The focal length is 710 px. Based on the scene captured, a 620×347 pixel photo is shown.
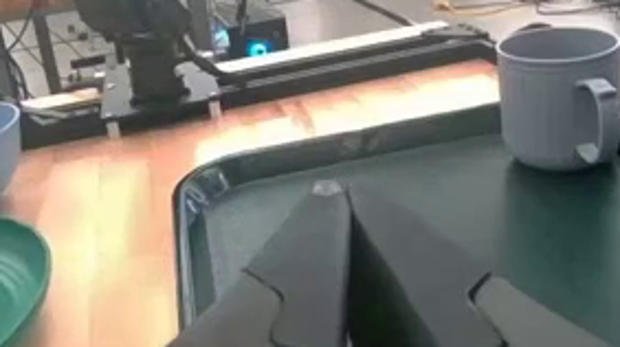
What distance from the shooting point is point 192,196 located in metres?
0.544

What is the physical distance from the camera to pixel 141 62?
2.415 ft

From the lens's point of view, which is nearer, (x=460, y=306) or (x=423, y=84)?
(x=460, y=306)

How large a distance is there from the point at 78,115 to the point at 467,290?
0.723 m

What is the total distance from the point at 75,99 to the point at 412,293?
78.6 cm

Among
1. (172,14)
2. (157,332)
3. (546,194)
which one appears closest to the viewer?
(157,332)

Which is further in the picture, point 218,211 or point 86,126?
point 86,126

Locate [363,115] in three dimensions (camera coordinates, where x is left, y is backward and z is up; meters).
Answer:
(-0.053, -0.706, 0.060)

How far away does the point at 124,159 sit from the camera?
26.55 inches

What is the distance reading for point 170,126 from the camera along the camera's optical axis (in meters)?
0.747

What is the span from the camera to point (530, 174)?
54.8cm

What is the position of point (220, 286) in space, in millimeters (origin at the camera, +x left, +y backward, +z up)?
(57, -457, -71)

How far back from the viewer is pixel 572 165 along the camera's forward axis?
0.540 metres

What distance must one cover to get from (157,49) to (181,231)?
30.6 cm

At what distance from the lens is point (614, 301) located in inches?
15.66

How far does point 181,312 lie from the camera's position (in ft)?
1.378

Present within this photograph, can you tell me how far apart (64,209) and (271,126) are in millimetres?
222

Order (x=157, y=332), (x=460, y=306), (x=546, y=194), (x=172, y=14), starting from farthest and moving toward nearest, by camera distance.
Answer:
(x=172, y=14), (x=546, y=194), (x=157, y=332), (x=460, y=306)

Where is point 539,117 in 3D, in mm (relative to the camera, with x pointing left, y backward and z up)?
(-171, -532, 43)

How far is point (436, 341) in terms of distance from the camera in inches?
2.51

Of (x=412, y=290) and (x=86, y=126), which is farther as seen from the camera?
(x=86, y=126)

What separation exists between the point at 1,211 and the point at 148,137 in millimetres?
173

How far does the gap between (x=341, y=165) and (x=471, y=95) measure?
194 mm
